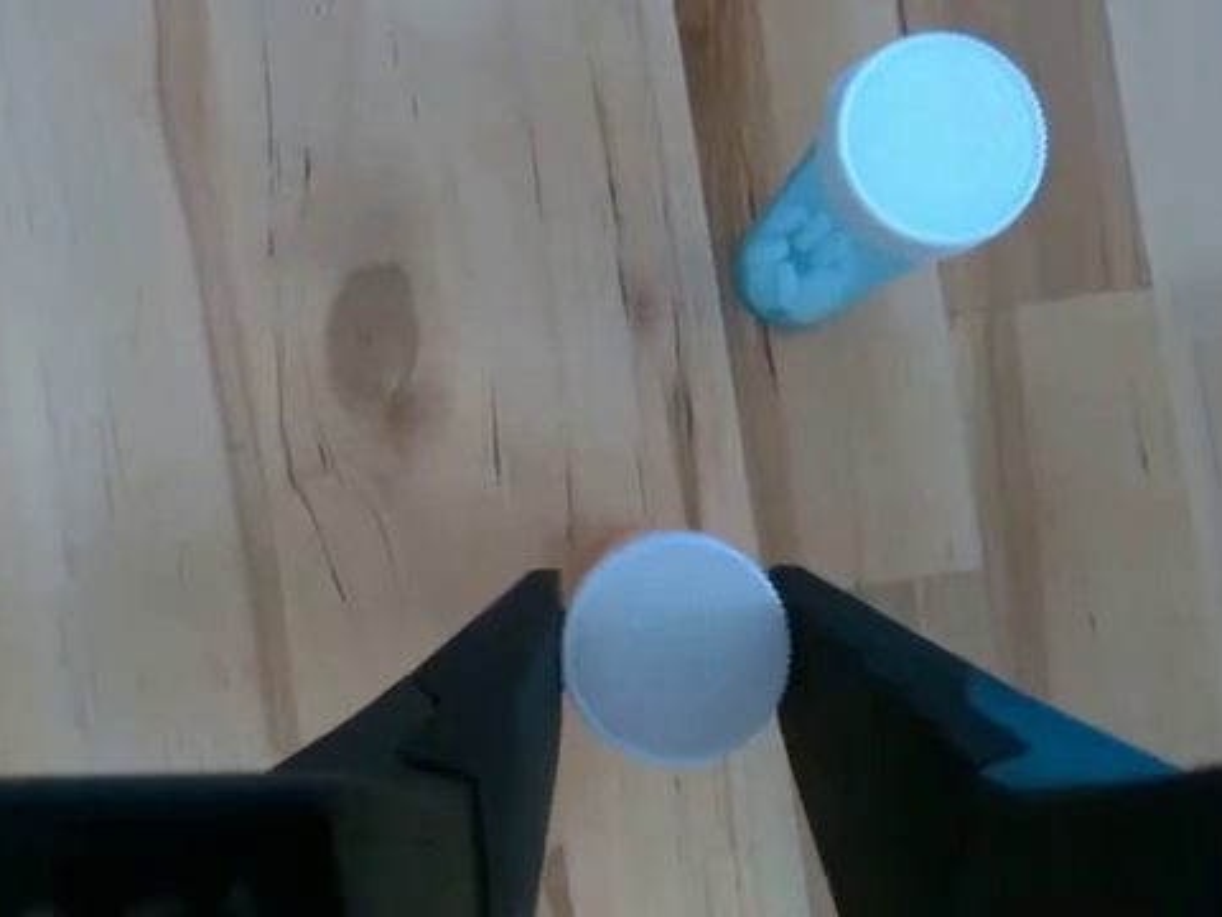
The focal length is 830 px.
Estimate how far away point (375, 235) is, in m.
0.16
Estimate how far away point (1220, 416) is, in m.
0.17
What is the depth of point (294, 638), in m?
0.15
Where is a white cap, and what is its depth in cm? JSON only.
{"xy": [675, 640], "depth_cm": 9.3}
